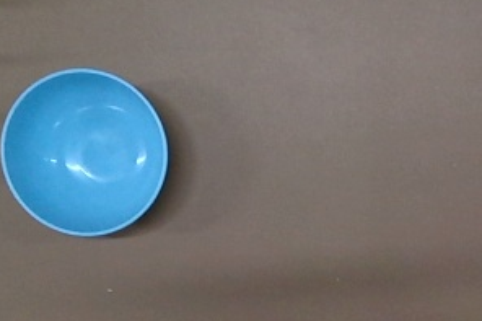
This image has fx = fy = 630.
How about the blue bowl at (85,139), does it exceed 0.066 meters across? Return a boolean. True
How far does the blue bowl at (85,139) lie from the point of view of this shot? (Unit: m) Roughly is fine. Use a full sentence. The blue bowl at (85,139) appears at a camera distance of 0.54 meters.
